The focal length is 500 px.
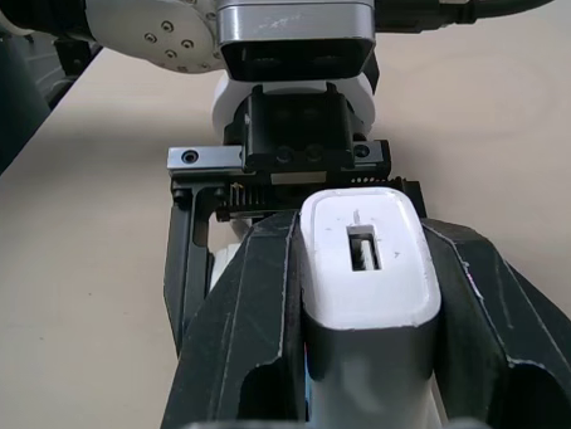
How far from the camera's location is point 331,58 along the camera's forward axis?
0.433ft

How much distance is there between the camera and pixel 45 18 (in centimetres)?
22.6

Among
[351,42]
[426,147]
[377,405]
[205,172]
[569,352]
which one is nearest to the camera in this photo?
[569,352]

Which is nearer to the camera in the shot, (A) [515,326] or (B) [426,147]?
(A) [515,326]

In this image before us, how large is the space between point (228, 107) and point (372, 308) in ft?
0.420

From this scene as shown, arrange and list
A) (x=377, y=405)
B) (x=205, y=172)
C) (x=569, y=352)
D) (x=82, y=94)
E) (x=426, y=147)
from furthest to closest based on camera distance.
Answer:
(x=82, y=94) → (x=426, y=147) → (x=205, y=172) → (x=377, y=405) → (x=569, y=352)

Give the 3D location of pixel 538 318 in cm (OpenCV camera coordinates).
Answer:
(3.3, 1.4, 6.3)

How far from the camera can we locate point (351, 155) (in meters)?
0.159

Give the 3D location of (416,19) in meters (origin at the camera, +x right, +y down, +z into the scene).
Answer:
(0.038, -0.057, 0.140)

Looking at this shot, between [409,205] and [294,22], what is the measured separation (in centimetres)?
5.6

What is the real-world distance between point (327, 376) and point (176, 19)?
18.3cm

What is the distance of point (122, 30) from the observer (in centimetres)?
22.5

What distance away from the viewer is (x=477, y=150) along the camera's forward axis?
25.3cm

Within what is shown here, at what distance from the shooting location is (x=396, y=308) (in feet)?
0.242

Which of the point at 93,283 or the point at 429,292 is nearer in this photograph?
the point at 429,292

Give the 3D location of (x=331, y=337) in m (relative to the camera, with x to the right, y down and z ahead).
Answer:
(0.007, 0.018, 0.074)

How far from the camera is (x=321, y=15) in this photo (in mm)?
116

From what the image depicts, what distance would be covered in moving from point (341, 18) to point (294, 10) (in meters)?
0.011

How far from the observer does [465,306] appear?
68 millimetres

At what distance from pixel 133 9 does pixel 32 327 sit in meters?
0.135

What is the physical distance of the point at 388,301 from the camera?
0.075 m

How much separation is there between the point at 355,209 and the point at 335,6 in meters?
0.054

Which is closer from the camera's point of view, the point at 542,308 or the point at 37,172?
the point at 542,308
